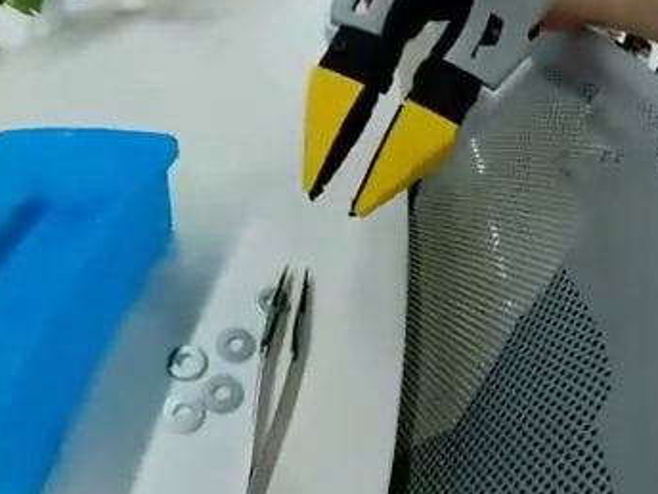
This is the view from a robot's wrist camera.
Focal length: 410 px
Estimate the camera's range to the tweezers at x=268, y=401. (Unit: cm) 14.6 centimetres.
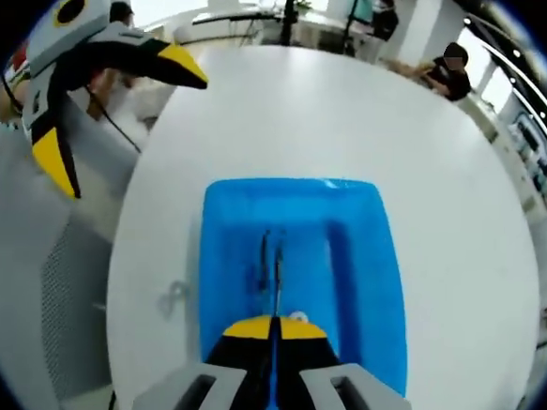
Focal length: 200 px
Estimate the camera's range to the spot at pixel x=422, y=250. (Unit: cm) 17.4 centimetres.
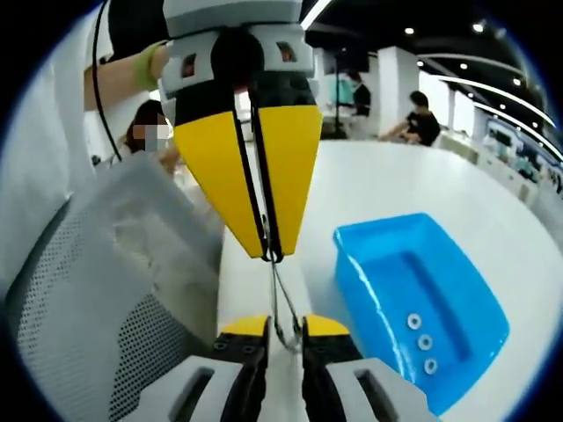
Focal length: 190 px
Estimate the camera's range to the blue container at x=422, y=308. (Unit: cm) 13.2 centimetres.
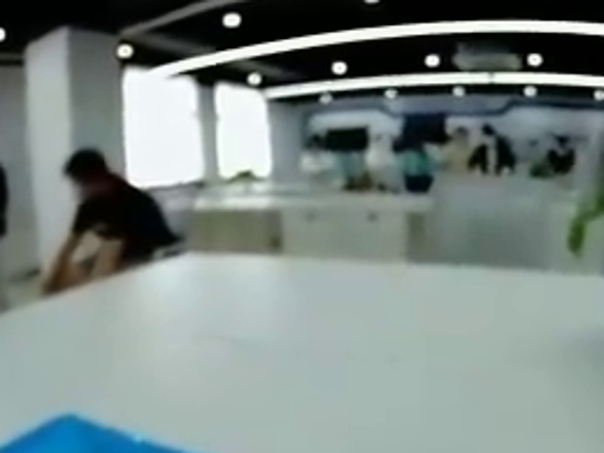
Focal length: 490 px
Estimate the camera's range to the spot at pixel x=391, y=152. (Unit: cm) 520.0 centimetres.
